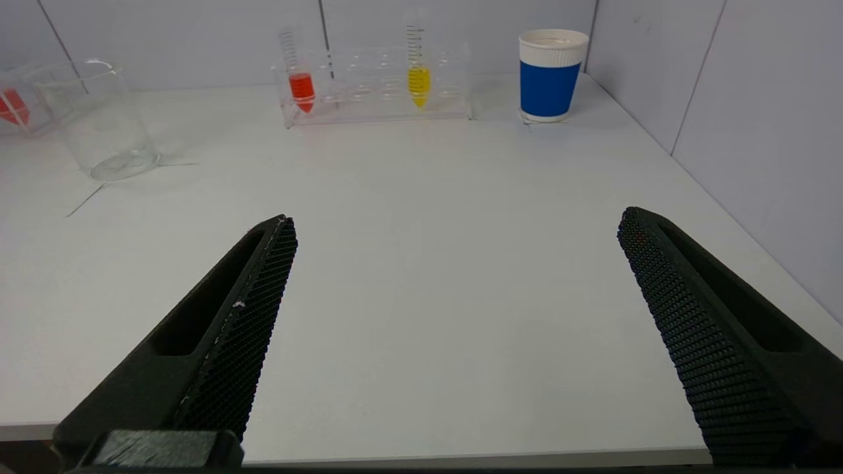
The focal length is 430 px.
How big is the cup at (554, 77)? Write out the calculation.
Real span: about 10.9 cm
Edge pixels: (554, 29), (554, 121)
Apparent span = 121 - 29 = 92 px
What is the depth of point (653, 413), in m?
0.223
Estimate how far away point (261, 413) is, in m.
0.232
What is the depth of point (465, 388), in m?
0.240
